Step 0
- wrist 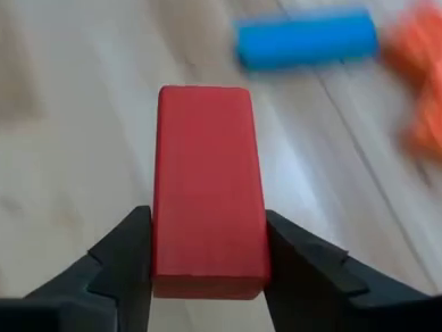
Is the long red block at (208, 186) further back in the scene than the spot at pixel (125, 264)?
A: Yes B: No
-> A: Yes
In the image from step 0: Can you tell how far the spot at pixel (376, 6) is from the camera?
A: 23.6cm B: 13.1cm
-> A: 23.6cm
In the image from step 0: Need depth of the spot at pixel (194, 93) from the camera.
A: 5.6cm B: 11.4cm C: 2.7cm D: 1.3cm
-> B: 11.4cm
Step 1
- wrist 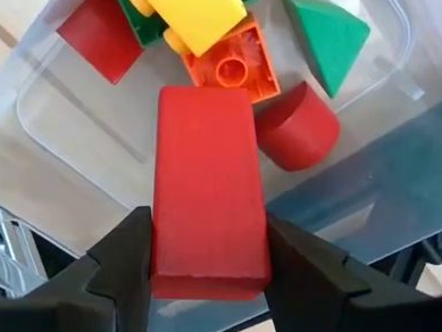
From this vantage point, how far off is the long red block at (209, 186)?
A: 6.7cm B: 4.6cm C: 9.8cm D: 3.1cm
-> C: 9.8cm
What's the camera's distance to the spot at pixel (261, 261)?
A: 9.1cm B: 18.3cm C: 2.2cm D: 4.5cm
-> A: 9.1cm
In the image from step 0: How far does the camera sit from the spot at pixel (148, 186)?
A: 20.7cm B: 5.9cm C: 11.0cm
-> A: 20.7cm
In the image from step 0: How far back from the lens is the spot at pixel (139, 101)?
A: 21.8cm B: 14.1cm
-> A: 21.8cm
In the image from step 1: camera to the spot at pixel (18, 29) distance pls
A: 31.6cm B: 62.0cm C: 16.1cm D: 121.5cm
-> C: 16.1cm
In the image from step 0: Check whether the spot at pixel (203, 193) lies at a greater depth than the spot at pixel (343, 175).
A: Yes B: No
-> B: No
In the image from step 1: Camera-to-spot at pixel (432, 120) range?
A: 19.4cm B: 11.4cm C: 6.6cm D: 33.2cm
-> A: 19.4cm
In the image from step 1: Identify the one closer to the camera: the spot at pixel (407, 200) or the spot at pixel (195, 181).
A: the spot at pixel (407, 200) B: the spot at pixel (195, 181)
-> B: the spot at pixel (195, 181)
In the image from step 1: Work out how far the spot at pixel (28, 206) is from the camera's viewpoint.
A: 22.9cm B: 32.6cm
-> A: 22.9cm
